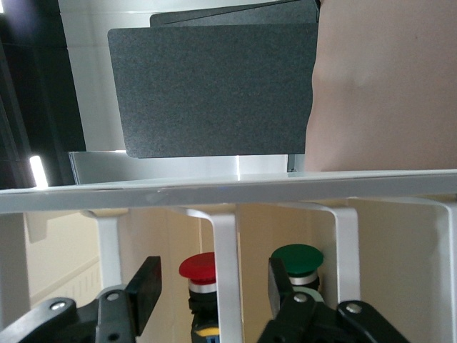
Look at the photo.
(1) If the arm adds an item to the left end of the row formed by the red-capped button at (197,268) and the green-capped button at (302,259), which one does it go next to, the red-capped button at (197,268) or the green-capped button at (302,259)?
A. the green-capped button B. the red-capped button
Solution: B
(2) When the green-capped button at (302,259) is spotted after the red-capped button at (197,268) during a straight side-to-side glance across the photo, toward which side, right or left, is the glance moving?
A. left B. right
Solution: B
